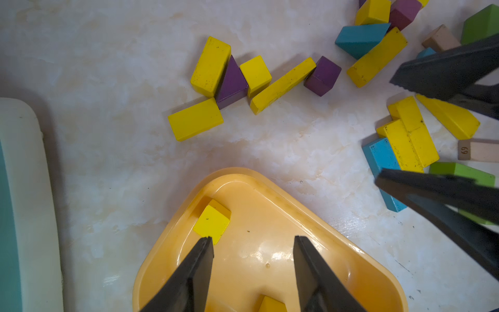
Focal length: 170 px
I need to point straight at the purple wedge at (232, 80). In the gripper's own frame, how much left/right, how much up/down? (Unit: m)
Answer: Left: 0.022 m, up: 0.063 m
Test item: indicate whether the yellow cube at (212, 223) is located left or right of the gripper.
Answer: Left
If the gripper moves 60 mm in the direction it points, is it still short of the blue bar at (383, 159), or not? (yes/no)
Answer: Yes
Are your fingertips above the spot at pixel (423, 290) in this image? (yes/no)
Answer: Yes
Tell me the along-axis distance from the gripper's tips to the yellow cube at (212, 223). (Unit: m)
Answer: 0.071 m
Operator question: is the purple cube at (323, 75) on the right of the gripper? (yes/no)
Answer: Yes
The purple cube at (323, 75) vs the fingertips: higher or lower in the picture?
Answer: Higher
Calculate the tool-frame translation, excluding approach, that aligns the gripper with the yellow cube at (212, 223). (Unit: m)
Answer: Left: 0.041 m, down: 0.063 m
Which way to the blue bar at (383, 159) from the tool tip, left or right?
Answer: Right
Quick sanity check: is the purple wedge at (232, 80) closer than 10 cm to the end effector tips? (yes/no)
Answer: No
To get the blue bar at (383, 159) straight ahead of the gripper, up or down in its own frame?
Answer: Down
